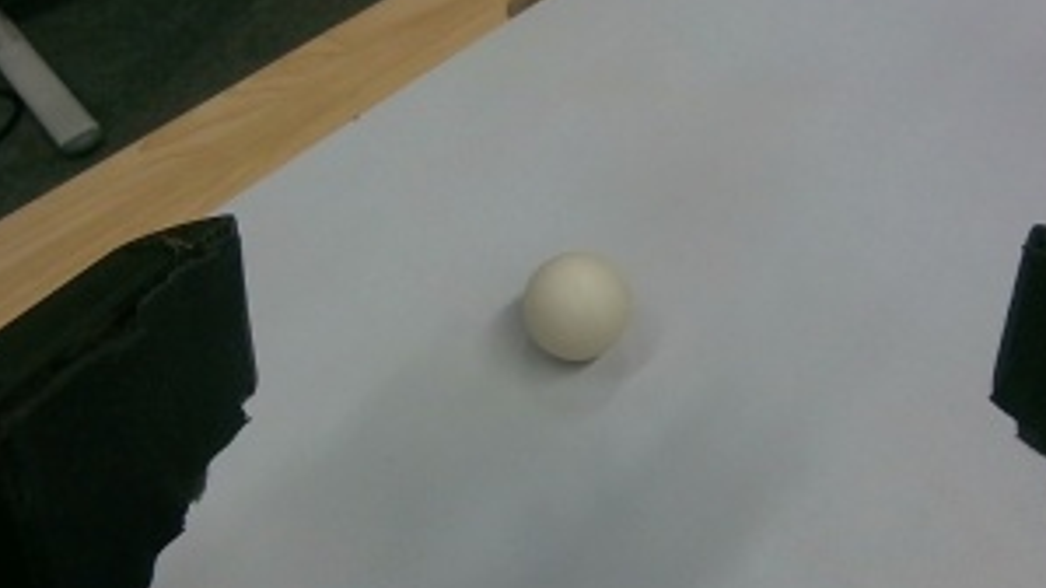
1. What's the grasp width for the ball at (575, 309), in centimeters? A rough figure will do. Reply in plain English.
Measured across, the ball at (575, 309) comes to 4 centimeters.
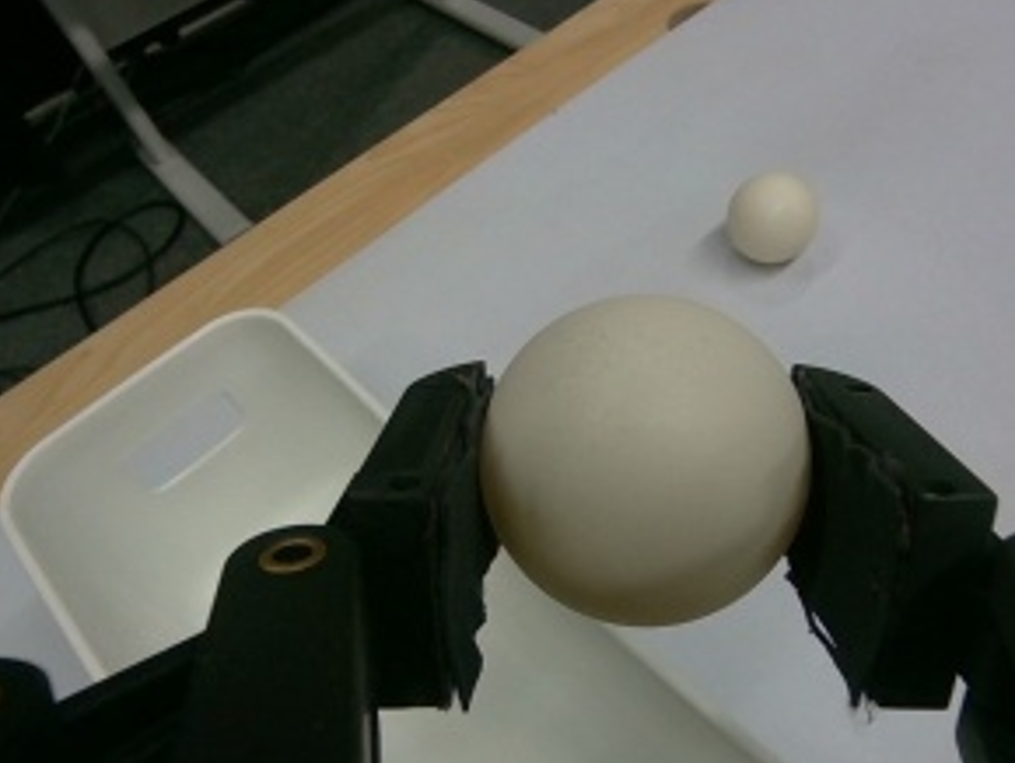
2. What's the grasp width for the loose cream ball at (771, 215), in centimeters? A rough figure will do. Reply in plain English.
Measured across, the loose cream ball at (771, 215) comes to 4 centimeters.
